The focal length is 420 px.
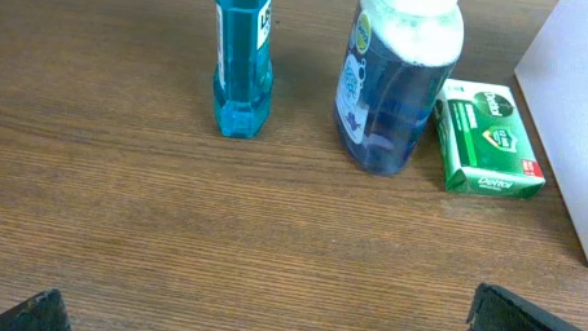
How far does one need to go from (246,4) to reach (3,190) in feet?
0.594

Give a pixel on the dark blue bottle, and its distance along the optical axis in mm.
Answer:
(394, 83), 229 mm

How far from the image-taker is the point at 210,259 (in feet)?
0.755

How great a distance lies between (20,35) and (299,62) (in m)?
0.234

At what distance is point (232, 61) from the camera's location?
0.244 metres

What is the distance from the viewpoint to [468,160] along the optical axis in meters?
0.263

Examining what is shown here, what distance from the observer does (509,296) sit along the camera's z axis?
3.39 inches

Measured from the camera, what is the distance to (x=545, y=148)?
1.013 ft

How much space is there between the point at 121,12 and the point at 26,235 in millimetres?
230

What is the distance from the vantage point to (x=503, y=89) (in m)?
0.310

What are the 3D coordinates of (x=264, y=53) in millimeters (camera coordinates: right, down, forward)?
(-18, -67, 249)

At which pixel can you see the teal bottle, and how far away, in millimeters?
[244, 34], 229 millimeters

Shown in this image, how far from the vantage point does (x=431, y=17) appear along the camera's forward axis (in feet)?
0.688

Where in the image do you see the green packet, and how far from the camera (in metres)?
[487, 140], 0.274 metres

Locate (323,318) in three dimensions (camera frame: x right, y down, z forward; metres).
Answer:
(0.015, 0.079, 0.216)

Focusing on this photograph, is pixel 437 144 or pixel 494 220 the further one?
pixel 437 144

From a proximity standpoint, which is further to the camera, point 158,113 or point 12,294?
point 158,113

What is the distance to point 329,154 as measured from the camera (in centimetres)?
28.9

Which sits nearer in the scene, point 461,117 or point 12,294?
point 12,294

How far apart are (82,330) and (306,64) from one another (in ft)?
0.820
